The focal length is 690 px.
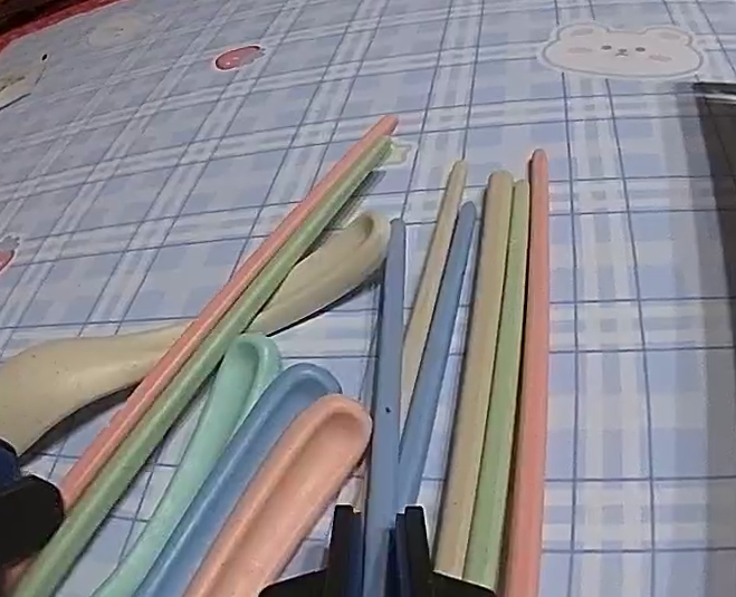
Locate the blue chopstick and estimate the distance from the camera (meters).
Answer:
(388,366), 0.165 meters

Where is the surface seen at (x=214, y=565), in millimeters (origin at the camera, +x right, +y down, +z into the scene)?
(-31, 54, 130)

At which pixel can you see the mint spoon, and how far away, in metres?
[200, 432], 0.157 metres

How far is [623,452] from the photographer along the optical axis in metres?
0.137

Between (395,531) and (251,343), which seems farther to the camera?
(251,343)

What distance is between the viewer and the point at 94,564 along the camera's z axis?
149 mm

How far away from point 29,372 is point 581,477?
0.147 metres

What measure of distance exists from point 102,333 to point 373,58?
17.0 cm

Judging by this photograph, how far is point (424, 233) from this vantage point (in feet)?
0.664

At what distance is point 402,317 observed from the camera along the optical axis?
17.8 centimetres

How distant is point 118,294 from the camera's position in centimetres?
22.3

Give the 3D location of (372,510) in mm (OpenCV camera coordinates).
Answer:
(1, 42, 133)

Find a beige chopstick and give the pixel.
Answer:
(484, 337)

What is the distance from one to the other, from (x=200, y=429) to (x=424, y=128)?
5.46 inches

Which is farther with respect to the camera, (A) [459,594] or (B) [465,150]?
(B) [465,150]

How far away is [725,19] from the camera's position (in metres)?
0.256

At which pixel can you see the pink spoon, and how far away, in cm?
(286, 488), 13.9 cm

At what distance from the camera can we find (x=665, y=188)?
7.49 inches

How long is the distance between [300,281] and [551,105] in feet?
0.379

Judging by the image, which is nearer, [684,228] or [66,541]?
[66,541]

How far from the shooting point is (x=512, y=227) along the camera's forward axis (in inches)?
7.41
